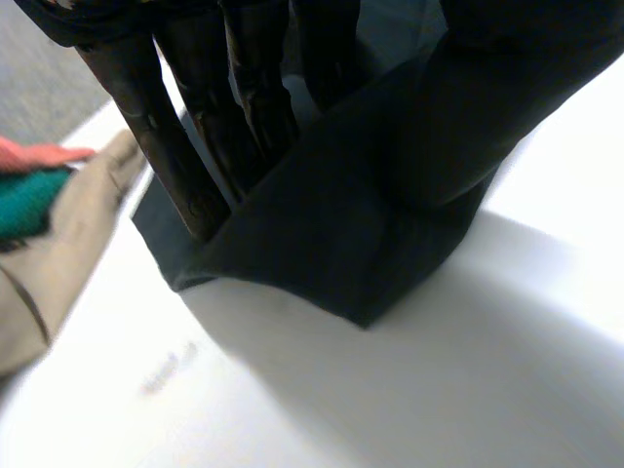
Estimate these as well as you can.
Question: distance camera the spot at (88, 96)
Use a full sentence.
Answer: Along the camera's viewing axis, the spot at (88, 96) is 57.5 centimeters out.

Question: What is the direct line distance between the spot at (69, 56) and the spot at (105, 148)? Use a full sentence.
Answer: Going straight from the spot at (69, 56) to the spot at (105, 148) covers 38.5 centimeters.

Question: What's the z-distance of the spot at (92, 184) from the camera? Use a full sentence.
Answer: The range from the camera to the spot at (92, 184) is 25.7 centimeters.

Question: Which is closest to the camera between the spot at (118, 198) and the spot at (69, 56)? Use a full sentence.
Answer: Looking at the spot at (118, 198) and the spot at (69, 56), what sits nearer the lens is the spot at (118, 198).

Question: Now find how far the spot at (88, 96) is from the spot at (62, 299). Use a full sentence.
Answer: Measured point to point, the spot at (62, 299) and the spot at (88, 96) are 48.5 centimeters apart.

Question: What distance is the spot at (123, 282) from the camera at? Use a full sentence.
Answer: The depth at the spot at (123, 282) is 20.2 centimeters.

Question: I need to know which of the spot at (105, 148) and the spot at (62, 299) is farther from the camera. Use a full sentence.
Answer: Measured from the camera, the farther of the spot at (105, 148) and the spot at (62, 299) is the spot at (105, 148).

Question: Distance between the spot at (92, 184) and the spot at (118, 198) please
Use a full sentence.
Answer: Measured in 3D, the distance from the spot at (92, 184) to the spot at (118, 198) is 1.8 centimeters.

